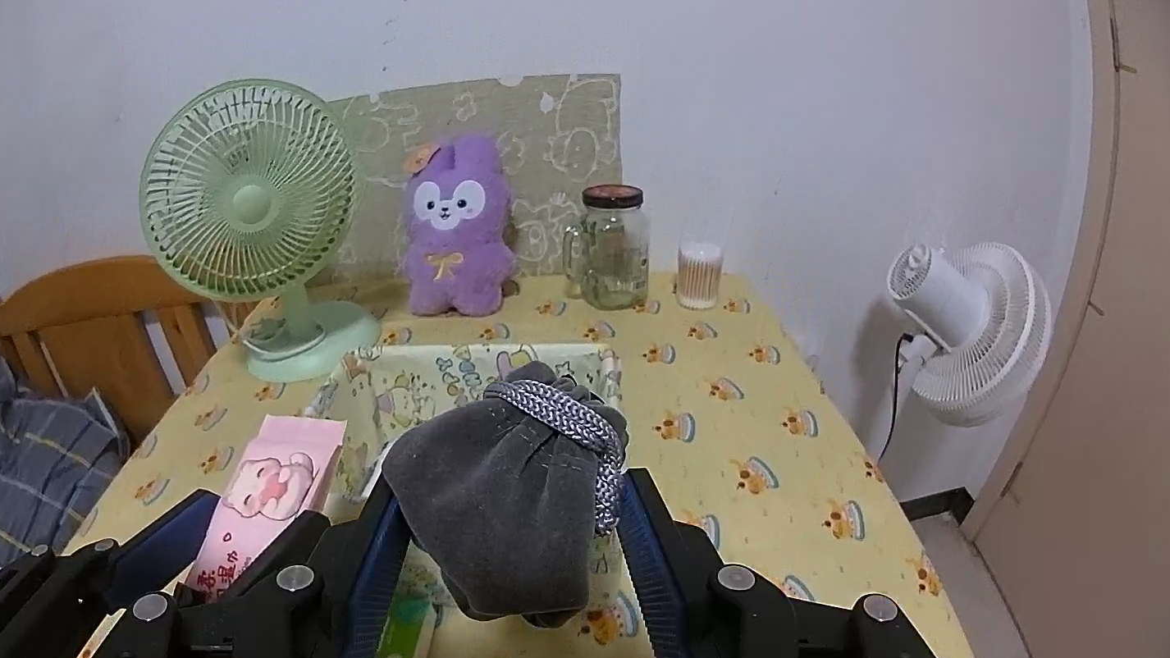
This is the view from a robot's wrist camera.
What's the purple plush at pixel column 457, row 198's width?
Answer: 122 mm.
What's the camera's distance to the grey cloth at pixel column 498, row 495?
Answer: 101 mm.
Find the distance between the grey cloth at pixel column 498, row 495 and the cartoon-print fabric box at pixel column 384, row 391.
Answer: 295 mm.
How far into the scene is the cartoon-print fabric box at pixel column 384, row 391, counting from the camera?
Answer: 379 mm.
